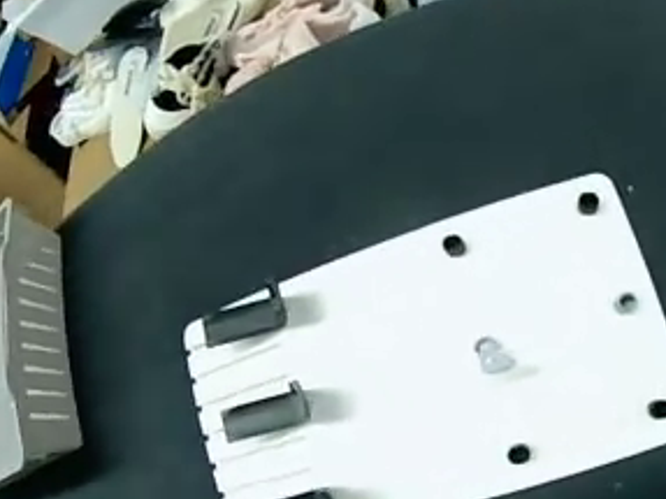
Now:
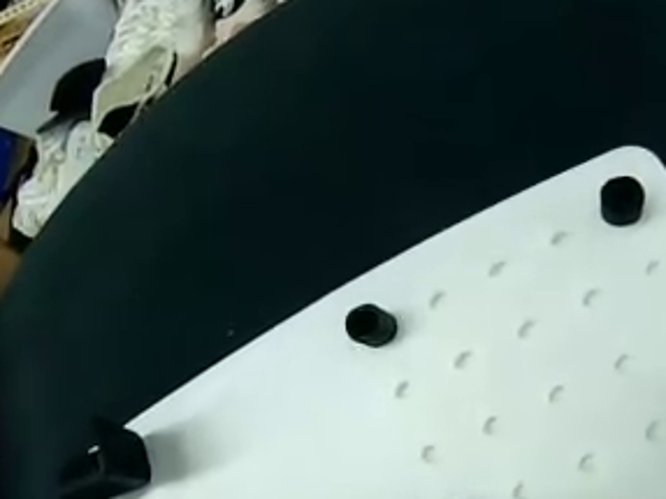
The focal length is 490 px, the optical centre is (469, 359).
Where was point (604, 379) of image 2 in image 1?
[567, 287]
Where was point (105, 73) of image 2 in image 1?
[165, 6]
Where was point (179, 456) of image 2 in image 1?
[311, 311]
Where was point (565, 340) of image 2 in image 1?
[550, 266]
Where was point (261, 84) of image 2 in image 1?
[376, 83]
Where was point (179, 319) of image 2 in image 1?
[313, 228]
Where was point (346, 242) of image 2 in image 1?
[436, 199]
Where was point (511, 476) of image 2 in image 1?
[517, 328]
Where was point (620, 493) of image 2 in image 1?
[569, 342]
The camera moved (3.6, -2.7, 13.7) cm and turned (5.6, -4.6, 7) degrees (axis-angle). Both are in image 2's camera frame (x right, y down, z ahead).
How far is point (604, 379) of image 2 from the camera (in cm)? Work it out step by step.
In image 1: (567, 287)
Lens distortion: small
Corrected for the turn = (567, 287) rotated by (-5.6, 4.6, -7) degrees = (601, 321)
Shift in y = 321 - 379 = -58 px
Pixels from centre = 321 - 359 = -38 px
Depth = (focal length * move down - pixels from centre * move ahead) / shift = (490 * (-2.7) - (-38) * 13.7) / (-58) = (-1323 - (-520.6)) / (-58) = -802.4 / (-58) = 13.8 cm
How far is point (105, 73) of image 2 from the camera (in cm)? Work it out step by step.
In image 1: (165, 6)
Lens distortion: too large to triangulate
Depth by eye ≈ 50.8 cm
